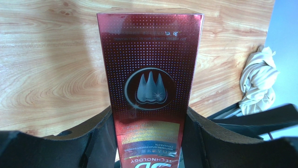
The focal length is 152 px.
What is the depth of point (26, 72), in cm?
18.4
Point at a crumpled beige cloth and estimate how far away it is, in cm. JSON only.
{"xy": [258, 80], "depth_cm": 50.5}
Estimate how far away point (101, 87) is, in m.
0.24
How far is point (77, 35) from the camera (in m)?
0.21
